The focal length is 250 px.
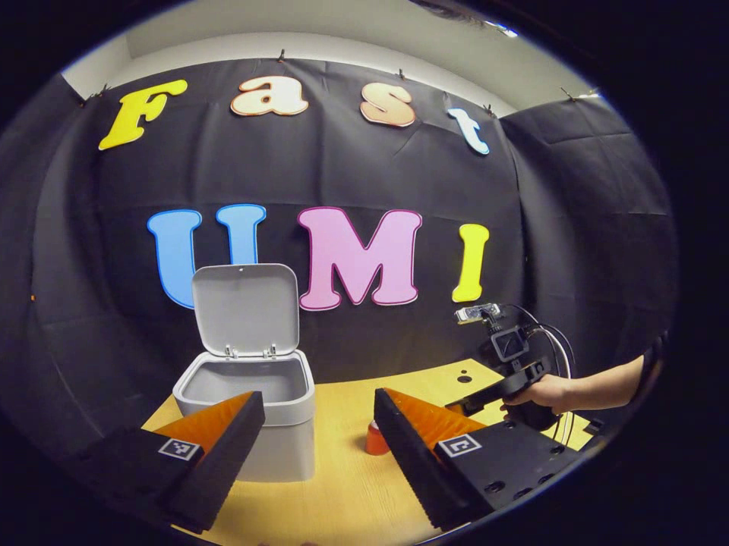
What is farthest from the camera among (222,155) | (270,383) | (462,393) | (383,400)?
(462,393)

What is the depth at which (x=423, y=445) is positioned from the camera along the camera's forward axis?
0.07m

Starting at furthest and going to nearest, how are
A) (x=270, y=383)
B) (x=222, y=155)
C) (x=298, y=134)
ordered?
1. (x=298, y=134)
2. (x=222, y=155)
3. (x=270, y=383)

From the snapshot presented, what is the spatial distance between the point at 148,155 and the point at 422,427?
841mm

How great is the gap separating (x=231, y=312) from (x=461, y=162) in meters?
0.86

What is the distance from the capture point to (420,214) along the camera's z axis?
71.4cm

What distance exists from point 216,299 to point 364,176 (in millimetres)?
535

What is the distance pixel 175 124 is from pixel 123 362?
927 millimetres

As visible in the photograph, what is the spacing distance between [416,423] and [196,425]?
11.0cm

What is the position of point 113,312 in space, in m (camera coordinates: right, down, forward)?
(-0.781, 0.140, 0.445)

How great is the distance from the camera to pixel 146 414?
0.47 meters

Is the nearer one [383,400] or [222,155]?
[383,400]

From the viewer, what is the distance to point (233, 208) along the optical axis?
21.14 inches

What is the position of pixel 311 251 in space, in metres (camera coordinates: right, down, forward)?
(-0.139, -0.066, 0.633)

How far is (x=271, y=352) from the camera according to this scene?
0.43 metres

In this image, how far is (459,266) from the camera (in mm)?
795

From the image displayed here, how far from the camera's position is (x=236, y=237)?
55.3cm

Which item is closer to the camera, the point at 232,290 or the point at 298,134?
the point at 232,290

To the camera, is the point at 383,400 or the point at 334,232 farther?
the point at 334,232

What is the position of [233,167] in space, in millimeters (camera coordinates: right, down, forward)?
(-333, -327, 522)

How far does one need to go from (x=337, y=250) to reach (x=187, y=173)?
490 mm

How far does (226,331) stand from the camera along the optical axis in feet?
1.29

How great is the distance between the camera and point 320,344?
2.335ft
